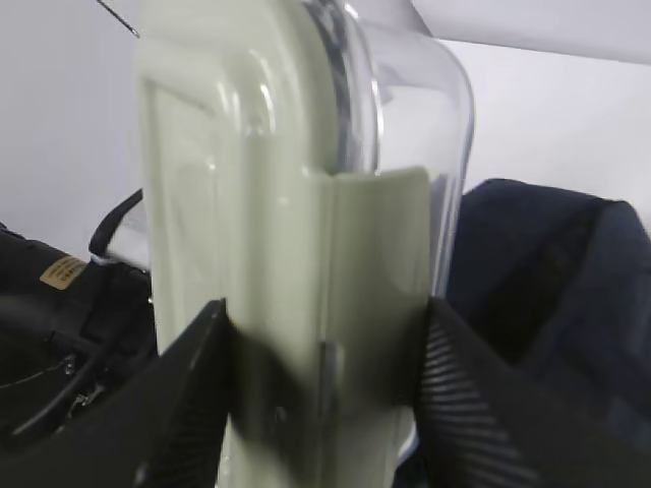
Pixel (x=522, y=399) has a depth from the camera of 76 mm.
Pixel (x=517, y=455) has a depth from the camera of 62 mm.
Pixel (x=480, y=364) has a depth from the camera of 86 mm.
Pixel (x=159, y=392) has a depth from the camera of 78 mm.
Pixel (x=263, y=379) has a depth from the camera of 101 mm.
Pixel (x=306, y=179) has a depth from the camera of 87 mm.
